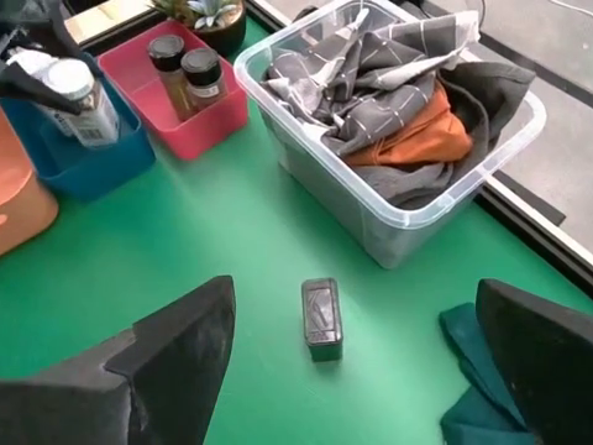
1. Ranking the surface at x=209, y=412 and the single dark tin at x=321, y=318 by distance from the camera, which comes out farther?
The single dark tin at x=321, y=318 is deeper.
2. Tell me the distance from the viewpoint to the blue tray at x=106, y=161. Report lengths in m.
0.488 m or so.
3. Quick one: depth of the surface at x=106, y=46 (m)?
I'd say 0.670 m.
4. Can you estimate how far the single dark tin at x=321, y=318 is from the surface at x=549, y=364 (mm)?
That's roughly 267 mm.
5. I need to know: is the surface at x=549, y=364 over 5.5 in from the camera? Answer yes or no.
no
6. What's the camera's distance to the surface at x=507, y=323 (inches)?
Approximately 3.5 in.
